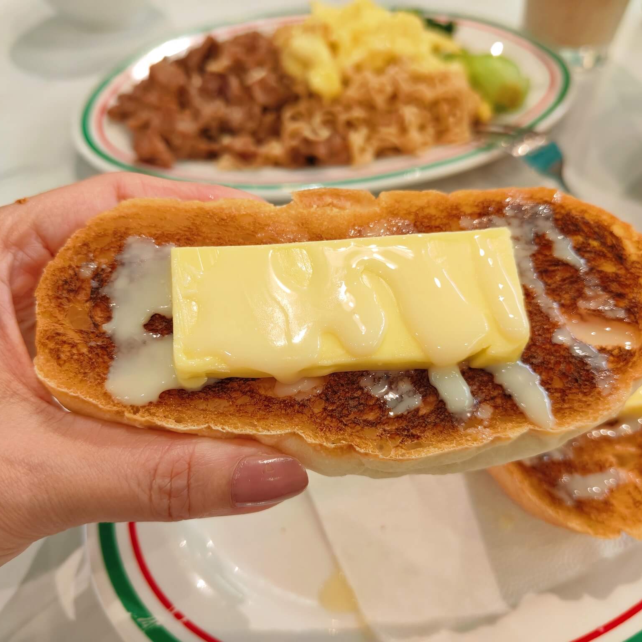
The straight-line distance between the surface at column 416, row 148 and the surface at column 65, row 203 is 16.2 cm.
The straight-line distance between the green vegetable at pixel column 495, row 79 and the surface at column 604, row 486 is 20.4 cm.
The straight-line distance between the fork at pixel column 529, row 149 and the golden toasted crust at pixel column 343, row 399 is 17.6 cm.
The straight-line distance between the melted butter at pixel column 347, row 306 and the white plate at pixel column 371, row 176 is 13.1 cm.
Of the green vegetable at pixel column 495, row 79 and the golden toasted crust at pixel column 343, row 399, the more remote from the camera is the green vegetable.
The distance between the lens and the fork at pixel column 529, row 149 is 29.5 cm.
